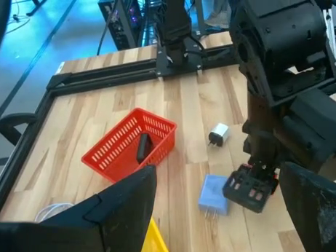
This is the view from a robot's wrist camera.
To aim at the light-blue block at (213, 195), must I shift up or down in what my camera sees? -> down
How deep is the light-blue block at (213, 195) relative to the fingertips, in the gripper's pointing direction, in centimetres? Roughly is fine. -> 22 centimetres
